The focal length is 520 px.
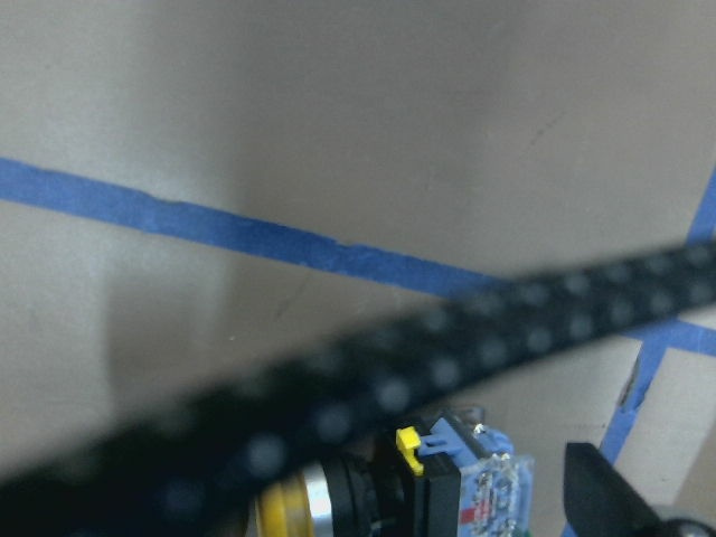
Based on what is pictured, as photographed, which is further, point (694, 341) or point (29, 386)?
point (694, 341)

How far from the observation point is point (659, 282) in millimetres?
179

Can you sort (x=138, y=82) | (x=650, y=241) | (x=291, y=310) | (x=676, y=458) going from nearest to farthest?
(x=138, y=82)
(x=291, y=310)
(x=650, y=241)
(x=676, y=458)

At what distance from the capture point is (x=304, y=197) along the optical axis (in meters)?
0.14

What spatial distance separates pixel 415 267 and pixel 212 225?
0.06 meters

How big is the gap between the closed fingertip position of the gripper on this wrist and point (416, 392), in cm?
2.1

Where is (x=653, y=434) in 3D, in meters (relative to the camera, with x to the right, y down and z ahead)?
(0.112, 0.063, 0.198)

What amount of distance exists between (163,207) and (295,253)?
37mm

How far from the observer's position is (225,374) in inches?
6.02

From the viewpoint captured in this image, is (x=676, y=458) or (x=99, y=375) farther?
(x=676, y=458)

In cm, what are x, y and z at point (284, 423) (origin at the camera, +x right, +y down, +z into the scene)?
(-2.3, 4.6, 15.7)

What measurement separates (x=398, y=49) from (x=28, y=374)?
0.437 ft

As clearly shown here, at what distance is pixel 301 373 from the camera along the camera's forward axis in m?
0.16

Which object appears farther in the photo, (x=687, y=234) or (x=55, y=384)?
(x=687, y=234)

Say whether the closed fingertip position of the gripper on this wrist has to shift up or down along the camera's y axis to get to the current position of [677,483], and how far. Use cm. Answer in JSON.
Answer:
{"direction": "down", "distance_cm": 2.9}

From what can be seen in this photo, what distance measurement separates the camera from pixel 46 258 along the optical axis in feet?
0.44

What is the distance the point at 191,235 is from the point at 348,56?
63 millimetres

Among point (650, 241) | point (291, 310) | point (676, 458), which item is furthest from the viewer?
point (676, 458)

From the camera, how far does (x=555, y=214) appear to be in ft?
0.53

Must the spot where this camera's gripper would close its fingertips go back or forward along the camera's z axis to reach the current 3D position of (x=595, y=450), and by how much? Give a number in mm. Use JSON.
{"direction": "back", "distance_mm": 21}

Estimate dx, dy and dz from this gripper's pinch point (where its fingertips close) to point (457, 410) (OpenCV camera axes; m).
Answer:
(0.020, -0.010, 0.016)

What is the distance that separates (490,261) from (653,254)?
0.196 feet

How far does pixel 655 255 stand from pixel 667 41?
6.7 centimetres

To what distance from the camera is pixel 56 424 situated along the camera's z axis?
5.73 inches

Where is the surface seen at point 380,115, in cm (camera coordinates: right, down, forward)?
(0.5, -4.3, 14.3)

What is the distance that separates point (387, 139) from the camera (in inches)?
5.70

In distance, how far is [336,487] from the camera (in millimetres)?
144
